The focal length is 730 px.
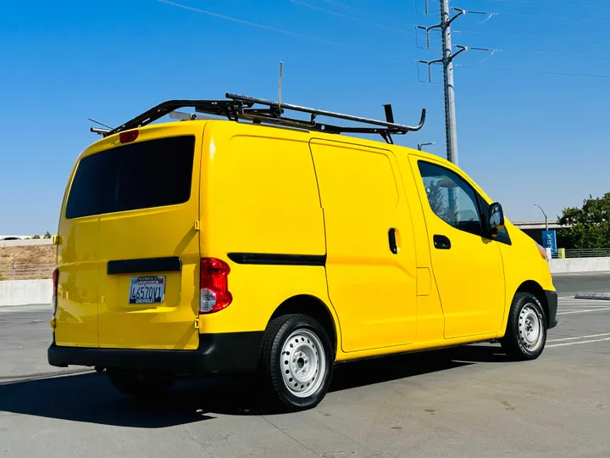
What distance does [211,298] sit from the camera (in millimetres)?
5195

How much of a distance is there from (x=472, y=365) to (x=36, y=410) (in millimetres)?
4541

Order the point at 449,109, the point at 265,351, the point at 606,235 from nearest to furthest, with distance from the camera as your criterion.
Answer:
the point at 265,351, the point at 449,109, the point at 606,235

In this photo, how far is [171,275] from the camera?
5395mm

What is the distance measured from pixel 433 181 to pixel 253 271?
2.79 metres

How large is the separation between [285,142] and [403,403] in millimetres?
2355

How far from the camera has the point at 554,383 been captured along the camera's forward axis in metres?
6.70

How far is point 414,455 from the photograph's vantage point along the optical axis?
14.5ft

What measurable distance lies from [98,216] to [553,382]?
4359mm

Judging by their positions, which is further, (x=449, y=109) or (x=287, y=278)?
(x=449, y=109)

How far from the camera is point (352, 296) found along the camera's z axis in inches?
243

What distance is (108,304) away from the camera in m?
5.77

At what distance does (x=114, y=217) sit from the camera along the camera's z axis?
5.89m

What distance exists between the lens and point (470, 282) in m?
7.45

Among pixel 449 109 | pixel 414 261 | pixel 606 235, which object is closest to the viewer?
pixel 414 261

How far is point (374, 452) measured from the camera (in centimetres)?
449

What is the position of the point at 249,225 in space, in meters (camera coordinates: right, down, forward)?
(-0.42, -0.03, 5.50)

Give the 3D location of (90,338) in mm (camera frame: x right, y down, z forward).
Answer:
(-1741, 889, 5898)

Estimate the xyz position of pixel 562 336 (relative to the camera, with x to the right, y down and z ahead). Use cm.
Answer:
(379, 157, 1069)

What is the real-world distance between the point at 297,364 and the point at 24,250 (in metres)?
72.4

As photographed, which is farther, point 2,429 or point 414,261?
point 414,261

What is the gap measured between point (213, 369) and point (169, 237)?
1.04m

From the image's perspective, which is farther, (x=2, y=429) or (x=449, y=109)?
(x=449, y=109)
